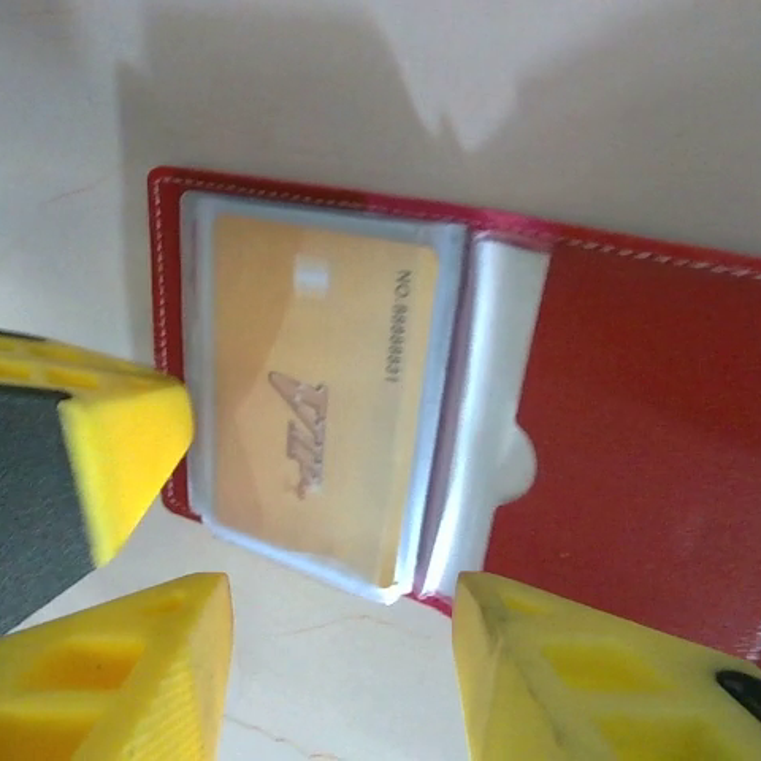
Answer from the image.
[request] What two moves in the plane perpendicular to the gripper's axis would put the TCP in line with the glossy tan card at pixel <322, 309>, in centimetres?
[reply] Left: 0.5 centimetres / up: 2.4 centimetres.
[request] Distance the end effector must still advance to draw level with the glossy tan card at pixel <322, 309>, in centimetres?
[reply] 6.1 centimetres.
